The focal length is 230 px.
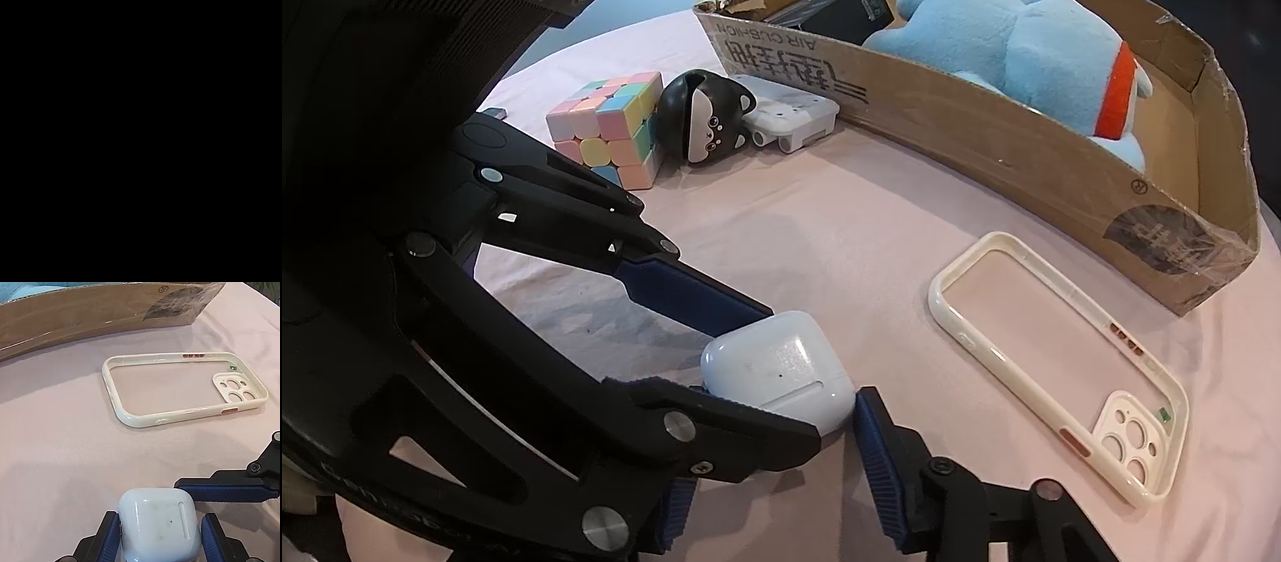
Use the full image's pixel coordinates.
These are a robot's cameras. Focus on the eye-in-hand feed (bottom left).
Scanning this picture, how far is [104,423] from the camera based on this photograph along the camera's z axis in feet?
0.545

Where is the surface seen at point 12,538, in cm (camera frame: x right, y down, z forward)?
(-7.4, 6.2, 10.7)

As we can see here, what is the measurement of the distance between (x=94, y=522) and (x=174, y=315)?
8.78 inches

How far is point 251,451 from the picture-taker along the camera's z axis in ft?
0.571

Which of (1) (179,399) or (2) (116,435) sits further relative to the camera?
(1) (179,399)

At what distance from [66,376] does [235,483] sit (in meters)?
0.152

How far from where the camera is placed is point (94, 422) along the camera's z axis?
0.165m

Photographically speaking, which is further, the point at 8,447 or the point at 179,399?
the point at 179,399

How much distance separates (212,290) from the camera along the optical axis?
8.53 inches

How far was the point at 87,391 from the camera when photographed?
18.2cm

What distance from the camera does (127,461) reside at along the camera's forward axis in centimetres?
15.0

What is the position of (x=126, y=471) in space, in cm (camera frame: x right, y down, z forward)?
(-0.9, 3.1, 14.6)

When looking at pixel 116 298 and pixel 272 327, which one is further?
pixel 272 327

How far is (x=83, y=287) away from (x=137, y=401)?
9.9 cm

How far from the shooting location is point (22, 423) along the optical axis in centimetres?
15.4

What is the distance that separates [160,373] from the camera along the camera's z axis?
0.209 m

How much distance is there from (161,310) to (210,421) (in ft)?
0.416
